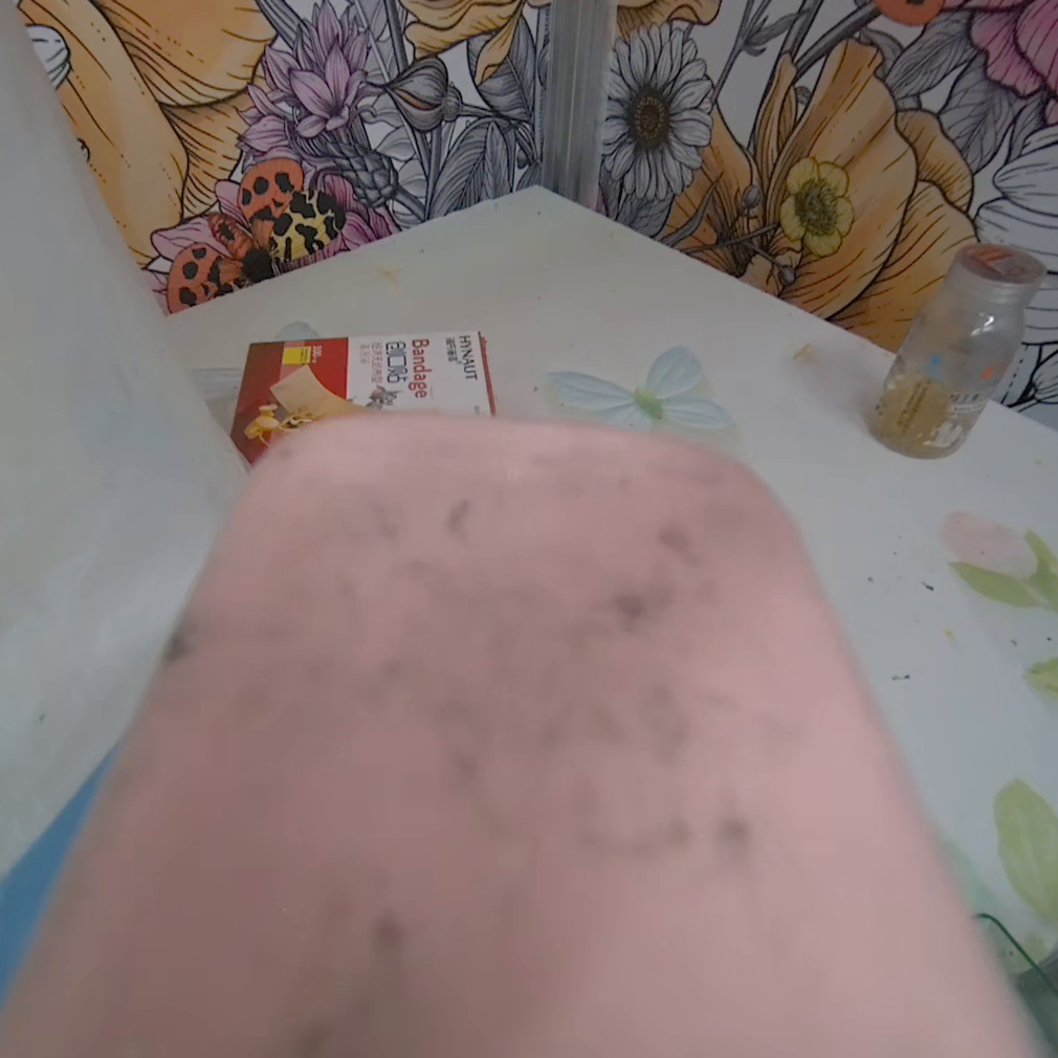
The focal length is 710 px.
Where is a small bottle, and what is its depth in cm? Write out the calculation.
Position in the image: (966, 333)
Edges: (912, 327), (1004, 373)
Size in the image = √((1004 - 912)² + (373 - 327)²) = 103 px
Physical size ≈ 5.0 cm
Distance = focal length · physical size / size in the image = 710 · 5.0 / 103 = 34.5 cm
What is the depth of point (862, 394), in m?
0.444
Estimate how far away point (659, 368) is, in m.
0.464
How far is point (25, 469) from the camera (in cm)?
12.4
